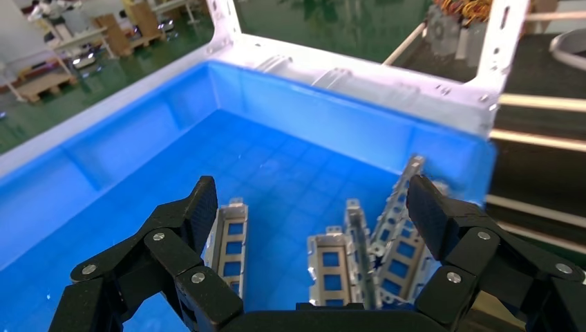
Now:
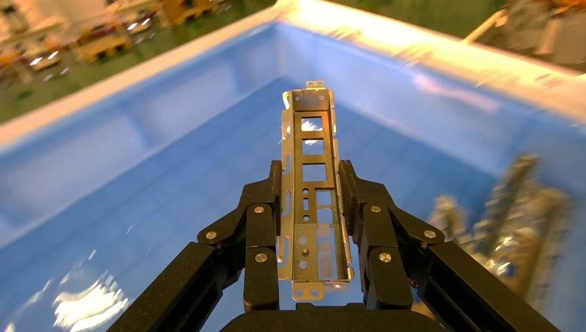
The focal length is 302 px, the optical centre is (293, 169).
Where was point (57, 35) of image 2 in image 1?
out of view
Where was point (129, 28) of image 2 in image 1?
[74, 63]
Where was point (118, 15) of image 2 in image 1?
[60, 51]
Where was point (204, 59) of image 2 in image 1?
[142, 103]
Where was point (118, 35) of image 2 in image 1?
[62, 71]
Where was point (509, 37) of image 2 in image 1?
[433, 46]
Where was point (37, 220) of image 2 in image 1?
out of view
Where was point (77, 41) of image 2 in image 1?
[13, 83]
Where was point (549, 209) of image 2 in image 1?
hidden
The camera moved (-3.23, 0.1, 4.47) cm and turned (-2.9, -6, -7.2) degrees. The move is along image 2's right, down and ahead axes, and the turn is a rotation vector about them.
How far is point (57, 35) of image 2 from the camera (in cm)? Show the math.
Same point in image 1: out of view, so can't triangulate
Depth ≈ 286.4 cm
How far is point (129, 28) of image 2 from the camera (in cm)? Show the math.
Same point in image 1: (74, 63)
Lens distortion: small
Corrected for the turn = (74, 63) rotated by (2.9, 6, 7.2) degrees = (130, 29)
Parallax in x = 130 - 129 = 1 px, too small to triangulate
Depth ≈ 320.8 cm
